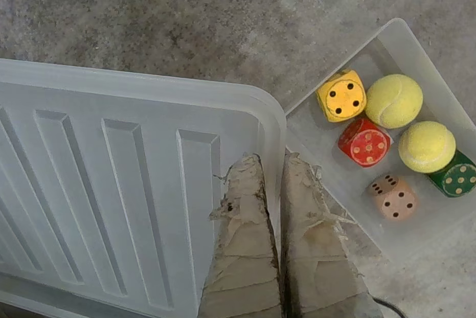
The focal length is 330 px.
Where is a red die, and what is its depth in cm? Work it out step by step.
Position in the image: (365, 142)
Endpoints: (346, 128), (382, 157)
Size in the image = √((382 - 346)² + (157 - 128)²) = 46 px
Actual size ≈ 5.7 cm
Distance = focal length × actual size / size in the image = 330 × 5.7 / 46 = 40.9 cm
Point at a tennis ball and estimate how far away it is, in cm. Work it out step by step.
Position in the image: (394, 95)
Endpoints: (366, 101), (422, 101)
Size in the image = 422 - 366 = 56 px
Actual size ≈ 6.0 cm
Distance = focal length × actual size / size in the image = 330 × 6.0 / 56 = 35.4 cm
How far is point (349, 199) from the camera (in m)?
0.480
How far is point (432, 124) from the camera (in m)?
0.391
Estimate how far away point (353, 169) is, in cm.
46.1
